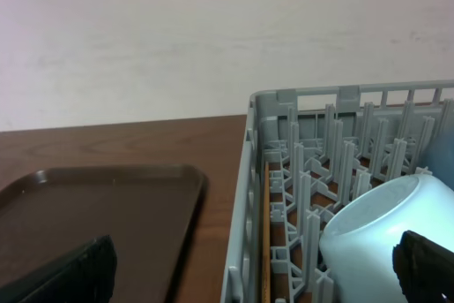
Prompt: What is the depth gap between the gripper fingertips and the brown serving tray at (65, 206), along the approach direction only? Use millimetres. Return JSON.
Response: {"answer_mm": 252}

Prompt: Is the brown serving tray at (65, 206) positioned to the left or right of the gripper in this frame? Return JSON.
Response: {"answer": "left"}

